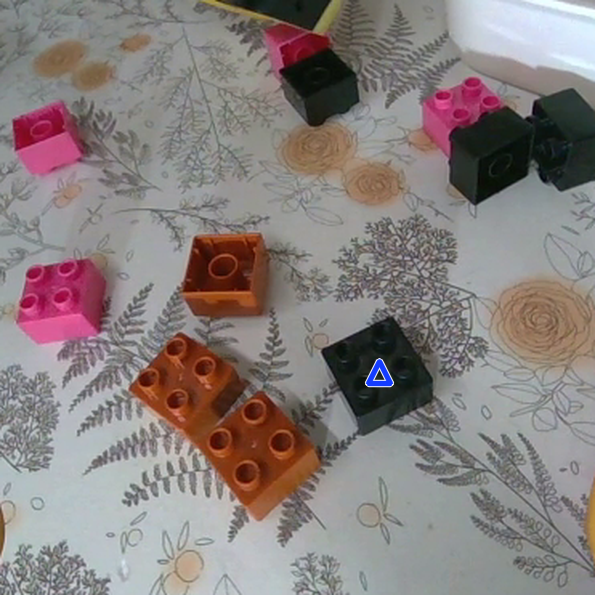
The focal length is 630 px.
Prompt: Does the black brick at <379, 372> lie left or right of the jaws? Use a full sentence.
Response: Measured against the claw, the black brick at <379, 372> lies right.

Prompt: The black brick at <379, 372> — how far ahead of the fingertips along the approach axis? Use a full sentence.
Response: In the gripper's forward direction, the gap from the tips to the black brick at <379, 372> measures 12.3 cm.

